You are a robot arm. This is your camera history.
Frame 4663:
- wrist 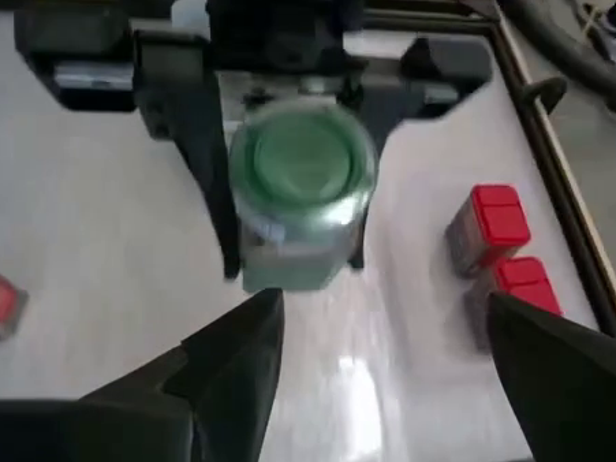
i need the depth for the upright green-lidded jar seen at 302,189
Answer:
13.2 cm.
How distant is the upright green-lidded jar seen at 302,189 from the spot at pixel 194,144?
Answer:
roughly 6.2 cm
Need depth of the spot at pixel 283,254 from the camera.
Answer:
Its depth is about 15.8 cm.
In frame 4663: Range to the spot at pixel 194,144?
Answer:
Roughly 17.3 cm from the viewpoint.
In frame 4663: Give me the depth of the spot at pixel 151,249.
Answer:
Looks like 46.9 cm.
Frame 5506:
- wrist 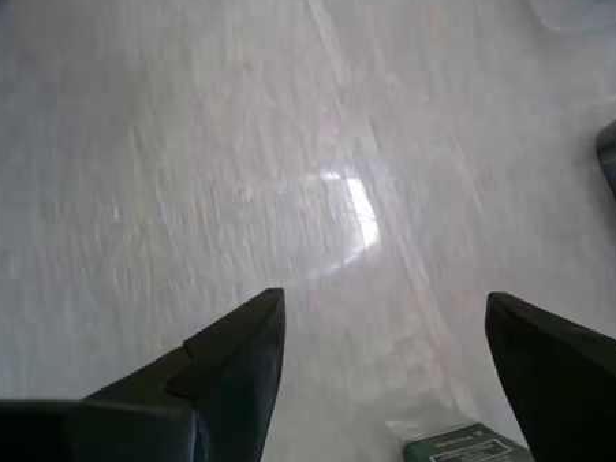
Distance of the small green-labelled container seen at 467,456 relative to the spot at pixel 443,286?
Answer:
~10.7 cm
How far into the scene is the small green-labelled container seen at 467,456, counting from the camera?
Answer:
It's 23.8 cm away.
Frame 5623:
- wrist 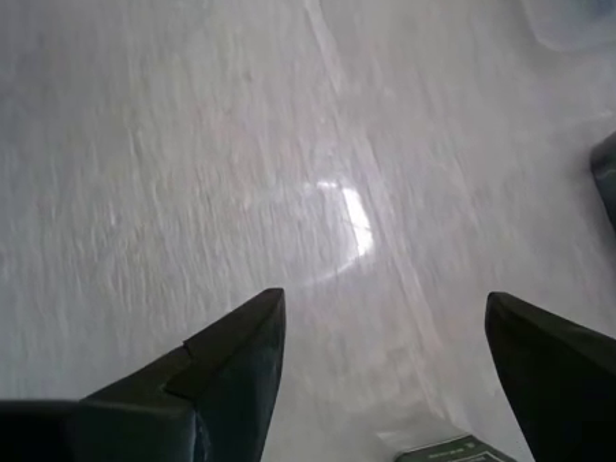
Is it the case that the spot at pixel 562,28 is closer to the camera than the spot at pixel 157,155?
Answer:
no
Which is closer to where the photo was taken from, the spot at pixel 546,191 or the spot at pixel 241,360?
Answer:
Pretty sure it's the spot at pixel 241,360.
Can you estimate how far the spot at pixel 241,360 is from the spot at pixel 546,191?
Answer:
Close to 32.4 cm.
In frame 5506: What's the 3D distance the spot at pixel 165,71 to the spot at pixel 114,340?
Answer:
I'd say 18.1 cm.
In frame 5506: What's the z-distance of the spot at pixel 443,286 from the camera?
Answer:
The camera is 30.0 cm from the spot at pixel 443,286.
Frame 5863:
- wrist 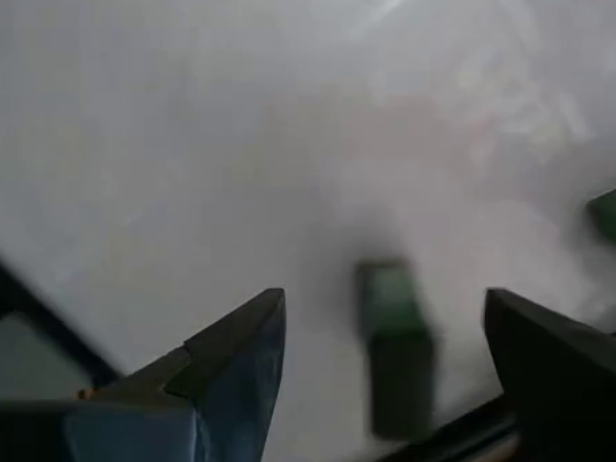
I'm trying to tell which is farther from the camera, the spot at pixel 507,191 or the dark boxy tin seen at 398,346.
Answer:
The spot at pixel 507,191 is deeper.
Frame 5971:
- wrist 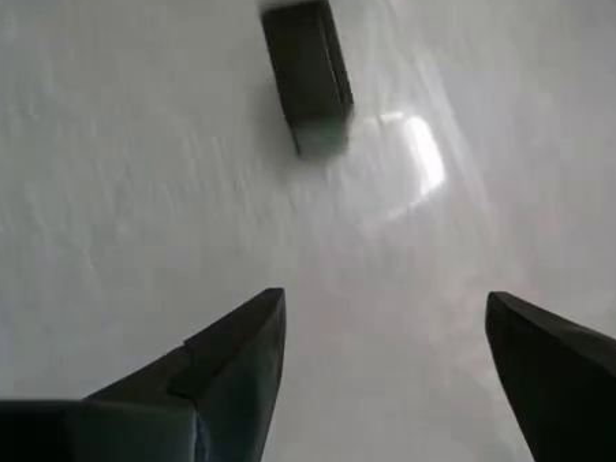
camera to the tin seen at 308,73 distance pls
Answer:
Roughly 21.2 cm from the viewpoint.
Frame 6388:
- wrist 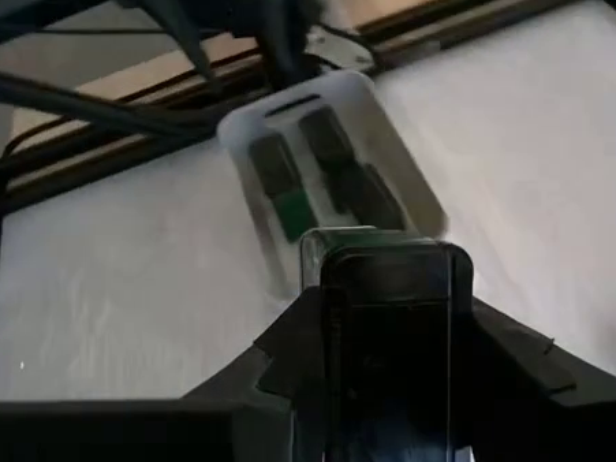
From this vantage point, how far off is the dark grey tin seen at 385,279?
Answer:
Around 8.7 cm.
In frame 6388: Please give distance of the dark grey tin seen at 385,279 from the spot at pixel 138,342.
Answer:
It's about 38.3 cm.
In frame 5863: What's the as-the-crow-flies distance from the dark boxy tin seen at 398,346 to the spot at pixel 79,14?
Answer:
~21.9 cm
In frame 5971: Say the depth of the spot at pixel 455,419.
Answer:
It's 27.2 cm away.
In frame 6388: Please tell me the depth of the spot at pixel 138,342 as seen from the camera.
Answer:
Roughly 41.8 cm from the viewpoint.
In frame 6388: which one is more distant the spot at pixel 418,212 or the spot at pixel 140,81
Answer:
It's the spot at pixel 140,81.
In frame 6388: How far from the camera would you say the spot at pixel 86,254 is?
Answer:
That's 49.0 cm.
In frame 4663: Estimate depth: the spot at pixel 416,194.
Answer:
Depth: 52.8 cm.
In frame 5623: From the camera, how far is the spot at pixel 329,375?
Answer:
Roughly 28.4 cm.
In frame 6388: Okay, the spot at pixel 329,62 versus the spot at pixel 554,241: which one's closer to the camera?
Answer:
The spot at pixel 554,241 is closer to the camera.
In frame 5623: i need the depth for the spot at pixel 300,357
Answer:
It's about 28.5 cm away.
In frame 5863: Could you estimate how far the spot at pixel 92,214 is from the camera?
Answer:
Estimated at 25.9 cm.
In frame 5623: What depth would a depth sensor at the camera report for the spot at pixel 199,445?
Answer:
Looks like 6.2 cm.
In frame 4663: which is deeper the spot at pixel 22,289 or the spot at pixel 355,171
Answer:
That's the spot at pixel 22,289.
